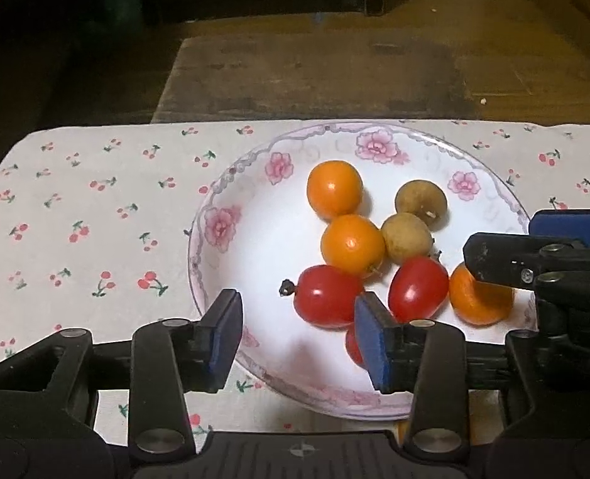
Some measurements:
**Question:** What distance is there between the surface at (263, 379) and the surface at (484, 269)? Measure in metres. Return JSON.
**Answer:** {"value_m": 0.099}

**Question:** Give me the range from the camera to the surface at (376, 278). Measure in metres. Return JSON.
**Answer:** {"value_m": 0.254}

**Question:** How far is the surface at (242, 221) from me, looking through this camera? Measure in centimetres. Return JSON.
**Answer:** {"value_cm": 26.6}

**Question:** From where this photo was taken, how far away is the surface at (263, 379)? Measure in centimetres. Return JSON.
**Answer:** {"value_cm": 19.1}

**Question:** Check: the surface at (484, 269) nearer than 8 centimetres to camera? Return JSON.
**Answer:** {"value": false}

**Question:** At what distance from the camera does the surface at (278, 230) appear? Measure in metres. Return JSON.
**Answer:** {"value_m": 0.271}

